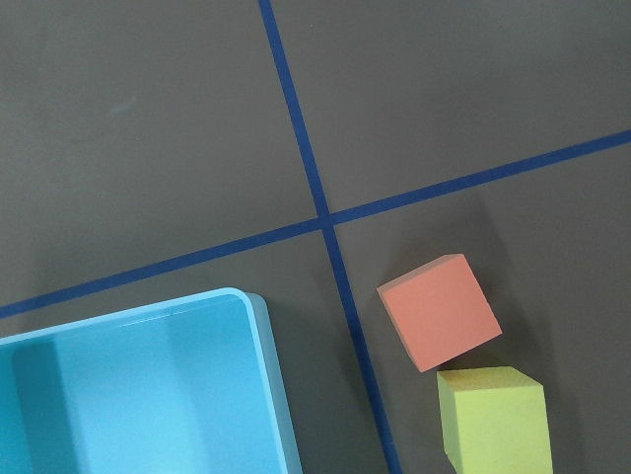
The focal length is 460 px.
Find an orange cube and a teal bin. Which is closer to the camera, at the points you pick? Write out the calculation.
Orange cube: pixel (439, 310), depth ≈ 31.2 cm
Teal bin: pixel (168, 387), depth ≈ 37.4 cm
Depths: 31.2 < 37.4
Answer: orange cube
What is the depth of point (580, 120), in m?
0.371
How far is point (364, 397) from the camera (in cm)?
36.9
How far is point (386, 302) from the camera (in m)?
0.316
